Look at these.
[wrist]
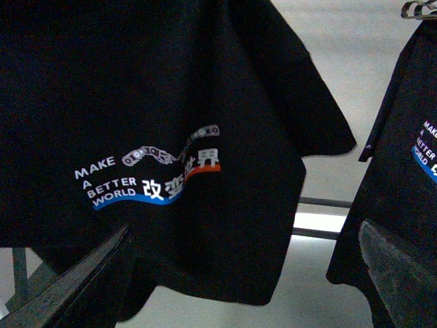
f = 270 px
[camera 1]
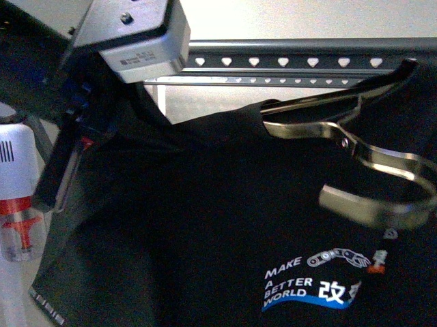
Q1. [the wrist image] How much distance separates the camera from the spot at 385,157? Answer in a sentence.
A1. The depth is 64.6 centimetres.

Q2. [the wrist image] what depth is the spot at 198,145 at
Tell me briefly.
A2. 38.3 centimetres from the camera.

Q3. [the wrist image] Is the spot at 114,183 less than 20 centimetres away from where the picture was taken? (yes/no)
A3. no

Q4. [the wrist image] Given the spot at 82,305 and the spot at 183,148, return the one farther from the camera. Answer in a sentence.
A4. The spot at 183,148 sits farther back.

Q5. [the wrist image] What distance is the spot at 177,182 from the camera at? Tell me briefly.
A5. About 39.9 centimetres from the camera.

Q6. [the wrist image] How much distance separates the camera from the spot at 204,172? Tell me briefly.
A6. Somewhere near 41.2 centimetres.

